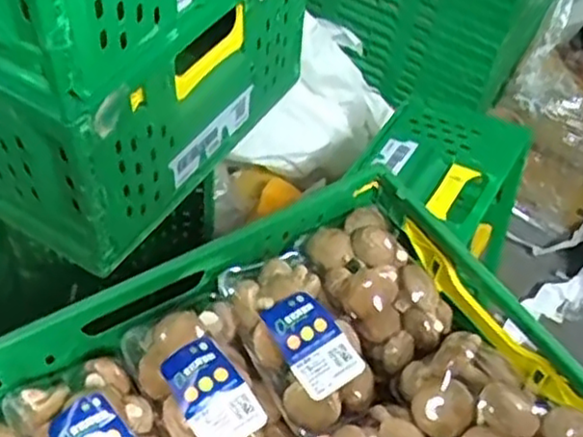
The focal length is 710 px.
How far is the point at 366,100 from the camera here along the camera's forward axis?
1.342 m

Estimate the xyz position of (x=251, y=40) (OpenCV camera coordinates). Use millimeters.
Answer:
(-43, -190, 758)

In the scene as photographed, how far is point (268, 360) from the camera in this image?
0.654m

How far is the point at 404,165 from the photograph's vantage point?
103.1 cm

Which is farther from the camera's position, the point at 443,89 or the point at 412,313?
the point at 443,89

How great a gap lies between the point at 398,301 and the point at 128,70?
34.3 centimetres

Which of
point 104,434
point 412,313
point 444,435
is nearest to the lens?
point 104,434

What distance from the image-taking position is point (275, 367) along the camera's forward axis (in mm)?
652

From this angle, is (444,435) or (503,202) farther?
(503,202)

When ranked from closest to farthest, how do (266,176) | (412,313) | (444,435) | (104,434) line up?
(104,434) → (444,435) → (412,313) → (266,176)

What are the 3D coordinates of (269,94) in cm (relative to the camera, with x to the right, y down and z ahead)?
(-2.7, -14.9, 85.2)

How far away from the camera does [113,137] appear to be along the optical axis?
614 millimetres

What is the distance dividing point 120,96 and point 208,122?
0.163 m

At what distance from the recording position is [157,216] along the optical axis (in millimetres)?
746

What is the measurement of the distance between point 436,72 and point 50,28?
0.954 meters

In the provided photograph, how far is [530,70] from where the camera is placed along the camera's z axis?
1285mm

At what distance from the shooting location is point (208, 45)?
0.695m

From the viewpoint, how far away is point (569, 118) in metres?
1.262

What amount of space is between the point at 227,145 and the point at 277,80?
0.104 metres

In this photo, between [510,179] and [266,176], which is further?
[266,176]

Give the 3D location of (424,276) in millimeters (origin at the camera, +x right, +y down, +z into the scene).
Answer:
(134, 59, 714)

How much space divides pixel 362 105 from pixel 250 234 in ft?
2.279

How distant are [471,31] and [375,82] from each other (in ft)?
0.798
